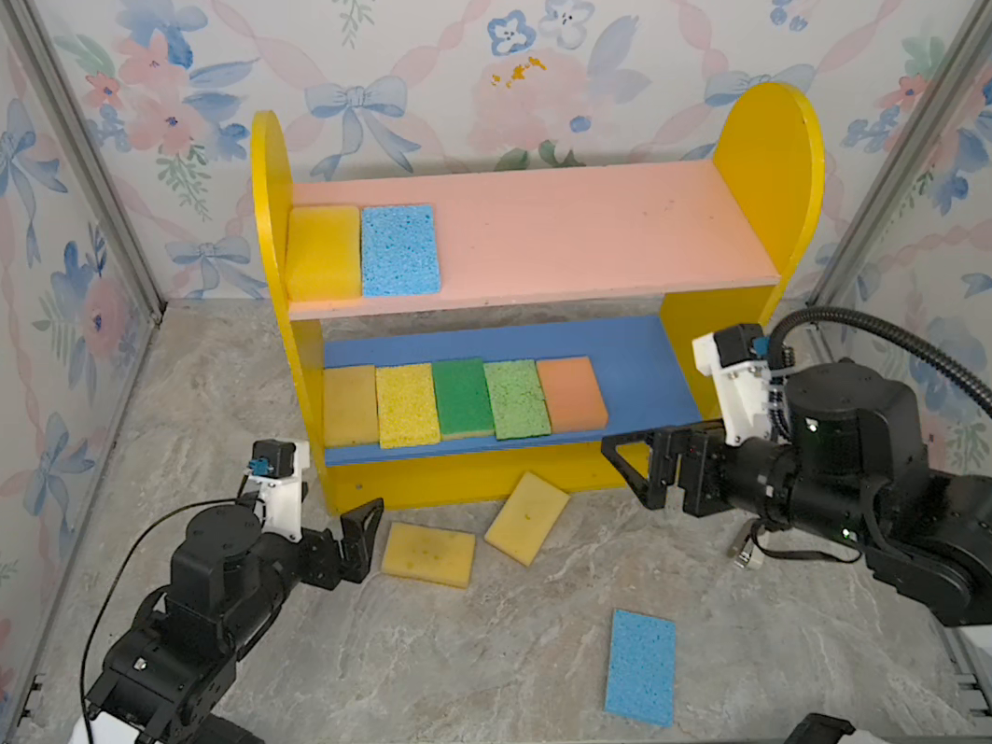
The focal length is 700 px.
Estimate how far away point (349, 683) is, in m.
0.83
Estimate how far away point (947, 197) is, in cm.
96.2
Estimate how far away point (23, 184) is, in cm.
90.6
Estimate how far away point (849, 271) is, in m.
1.16
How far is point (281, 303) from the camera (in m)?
0.65
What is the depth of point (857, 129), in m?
1.01
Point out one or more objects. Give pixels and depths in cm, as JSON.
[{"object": "bright yellow sponge", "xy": [405, 392], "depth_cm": 91.2}, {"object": "orange pink sponge", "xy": [571, 390], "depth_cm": 90.6}, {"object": "dark green sponge", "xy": [464, 414], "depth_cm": 89.2}, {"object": "yellow sponge", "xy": [322, 242], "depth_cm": 68.5}, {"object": "pale yellow sponge orange back", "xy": [535, 508], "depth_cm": 96.0}, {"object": "pale yellow sponge", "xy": [348, 393], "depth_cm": 90.7}]
